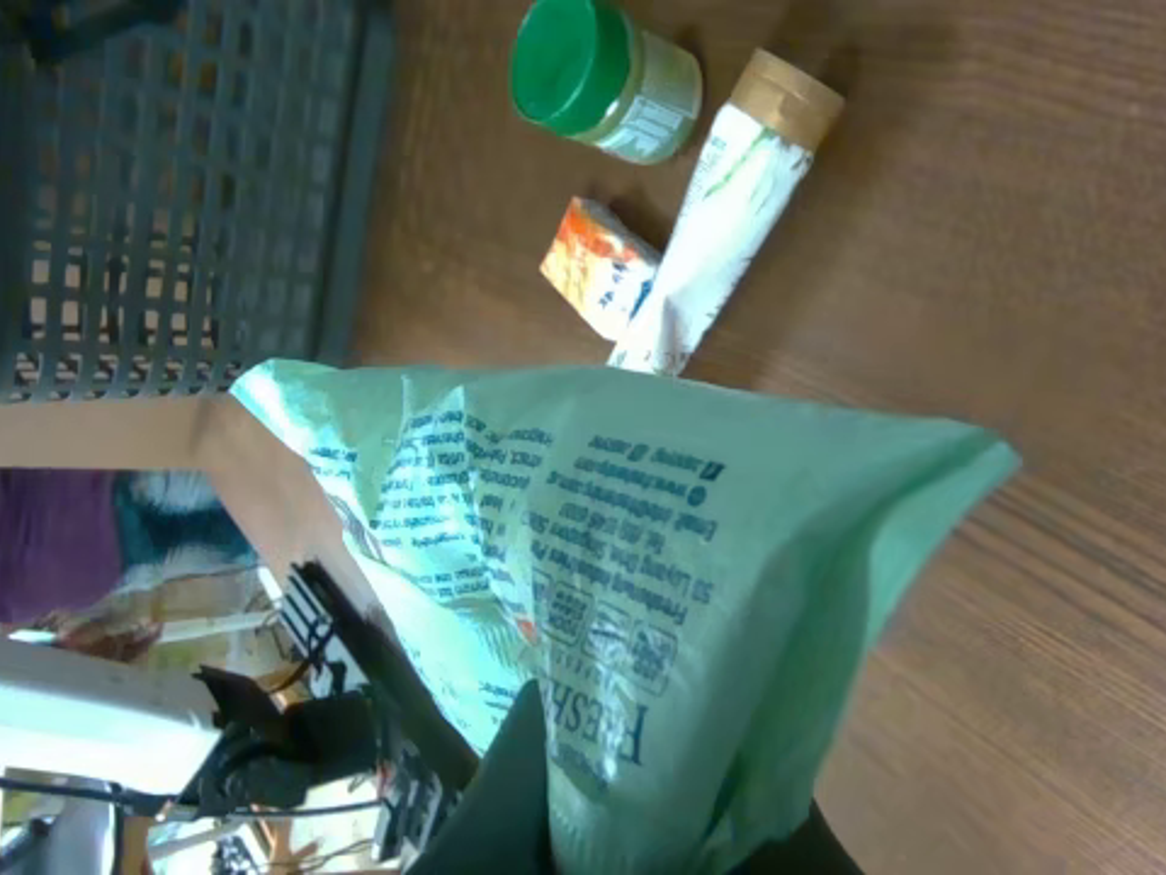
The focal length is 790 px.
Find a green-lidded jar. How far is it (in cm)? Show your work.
Pixel: (603, 81)
Opposite edges: (515, 41), (695, 113)
Size in the image = sqrt((695 - 515)^2 + (113 - 41)^2) = 194 px
True size: about 10.0 cm
Depth = focal length * true size / size in the image = 790 * 10.0 / 194 = 40.7 cm
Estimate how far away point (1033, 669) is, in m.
0.309
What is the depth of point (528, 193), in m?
0.534
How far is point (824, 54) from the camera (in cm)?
37.8
